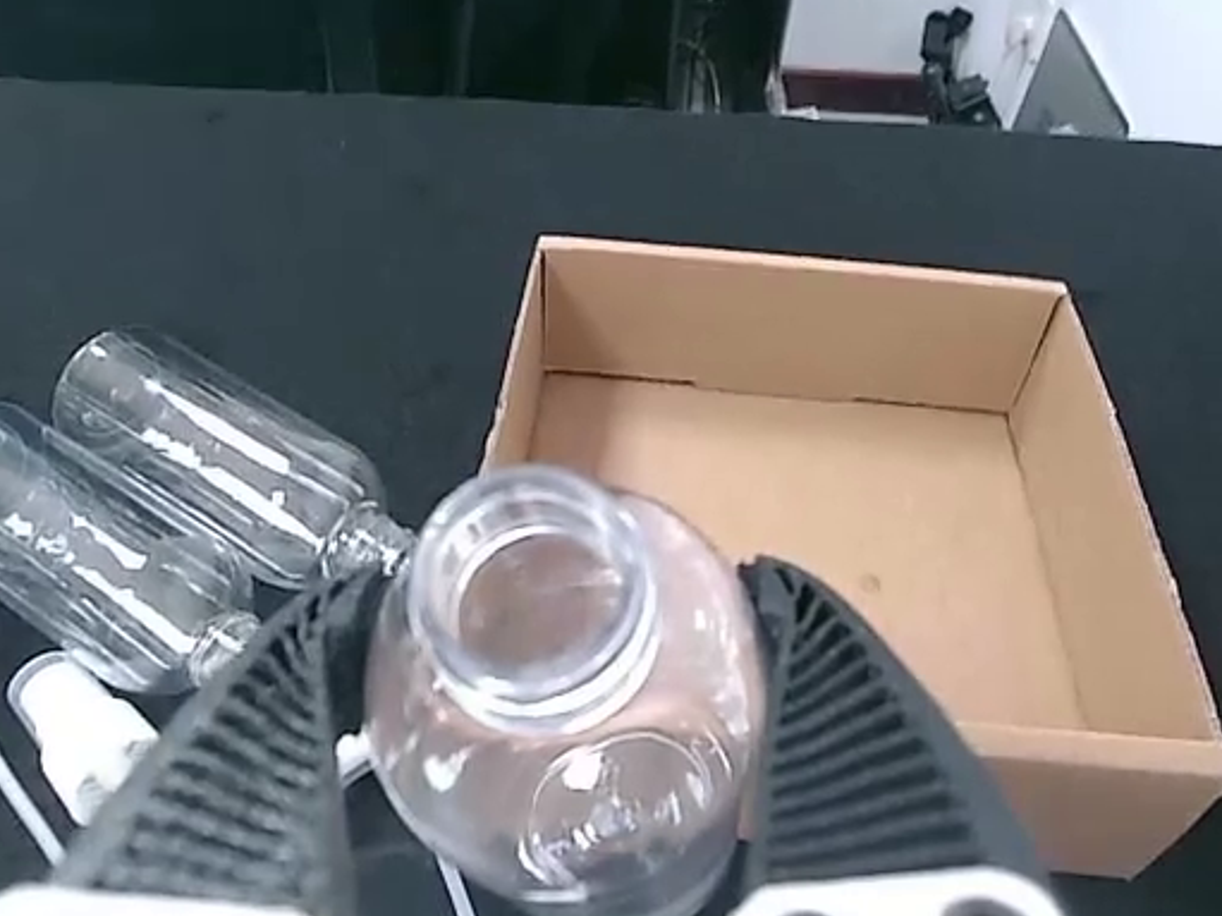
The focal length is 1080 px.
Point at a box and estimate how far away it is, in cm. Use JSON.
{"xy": [888, 429], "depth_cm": 31.7}
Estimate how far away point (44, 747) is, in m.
0.241
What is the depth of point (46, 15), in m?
0.802
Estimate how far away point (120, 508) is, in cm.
26.9
